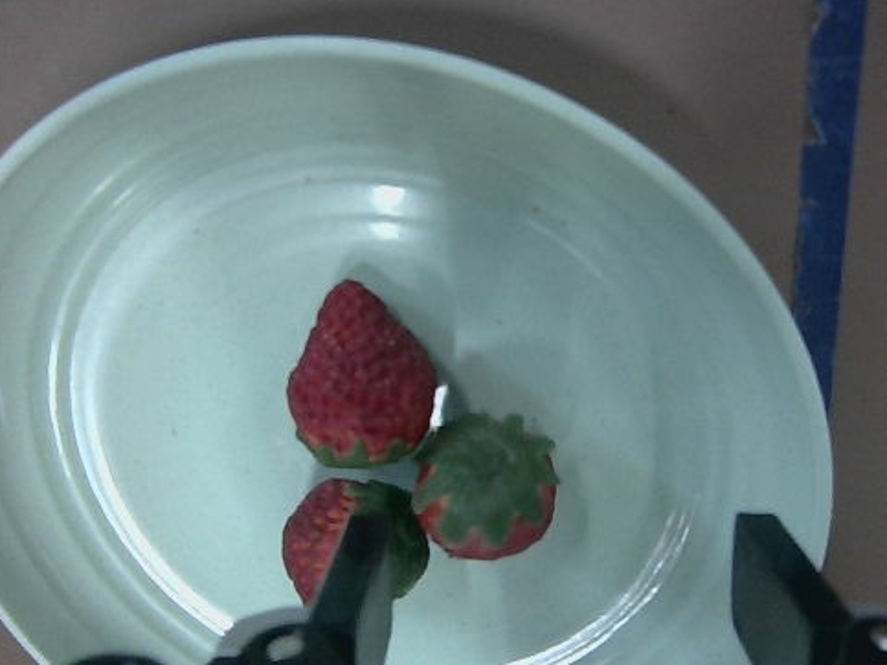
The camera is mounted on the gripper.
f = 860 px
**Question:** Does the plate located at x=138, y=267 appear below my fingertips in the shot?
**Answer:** no

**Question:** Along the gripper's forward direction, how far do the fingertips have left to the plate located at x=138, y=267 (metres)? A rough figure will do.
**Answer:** 0.04

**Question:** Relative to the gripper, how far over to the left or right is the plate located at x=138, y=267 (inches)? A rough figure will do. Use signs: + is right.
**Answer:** -4

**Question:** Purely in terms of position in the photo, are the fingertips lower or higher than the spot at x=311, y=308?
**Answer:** lower

